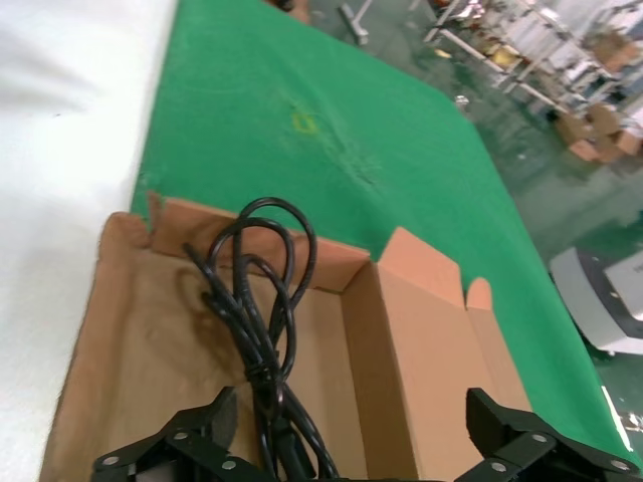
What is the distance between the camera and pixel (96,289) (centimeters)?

22.3 cm

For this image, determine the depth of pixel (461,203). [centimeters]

60.1 cm

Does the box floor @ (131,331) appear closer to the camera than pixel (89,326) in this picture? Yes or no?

no

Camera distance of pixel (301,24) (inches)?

26.3 in

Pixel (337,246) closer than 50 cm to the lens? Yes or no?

yes

